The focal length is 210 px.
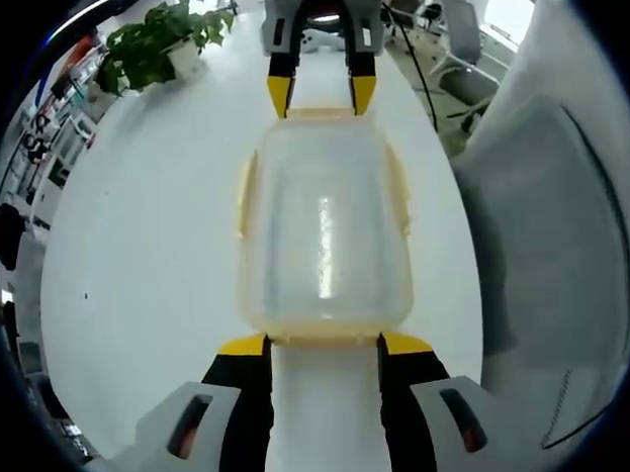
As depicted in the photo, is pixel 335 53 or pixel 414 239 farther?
pixel 335 53

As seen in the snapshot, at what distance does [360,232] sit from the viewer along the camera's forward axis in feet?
0.67

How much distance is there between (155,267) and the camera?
0.689 ft

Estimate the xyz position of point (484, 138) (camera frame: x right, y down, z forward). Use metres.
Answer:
(0.206, -0.119, 0.180)

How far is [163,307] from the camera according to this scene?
0.19 meters

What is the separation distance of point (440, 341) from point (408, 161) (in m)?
0.21

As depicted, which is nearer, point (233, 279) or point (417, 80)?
point (233, 279)

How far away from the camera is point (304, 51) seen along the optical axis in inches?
14.30

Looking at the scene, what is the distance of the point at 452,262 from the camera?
188 mm

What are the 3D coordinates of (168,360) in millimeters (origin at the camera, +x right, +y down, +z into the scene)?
(-168, 141, 170)

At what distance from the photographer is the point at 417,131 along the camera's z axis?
25.2cm

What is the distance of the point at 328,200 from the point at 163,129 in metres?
0.38

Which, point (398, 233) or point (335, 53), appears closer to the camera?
point (398, 233)

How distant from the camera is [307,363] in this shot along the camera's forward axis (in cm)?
16.8

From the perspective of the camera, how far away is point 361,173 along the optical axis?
22.6cm

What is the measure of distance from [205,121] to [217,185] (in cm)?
15.8

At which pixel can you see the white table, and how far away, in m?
(147, 276), 0.207 m

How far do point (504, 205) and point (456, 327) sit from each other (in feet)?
0.49

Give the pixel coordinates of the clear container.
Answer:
(324, 239)
